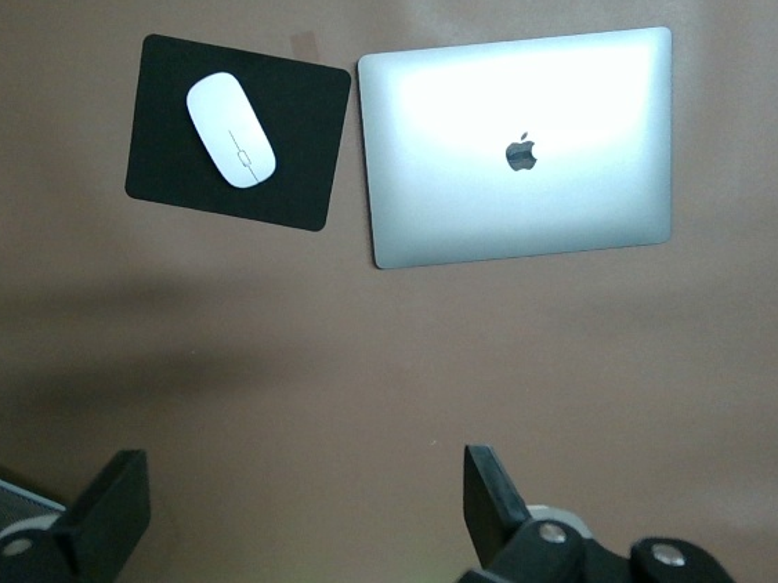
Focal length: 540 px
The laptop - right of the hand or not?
yes
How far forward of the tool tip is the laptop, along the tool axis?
0.378 m
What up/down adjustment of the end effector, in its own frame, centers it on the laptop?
up: 0.139 m
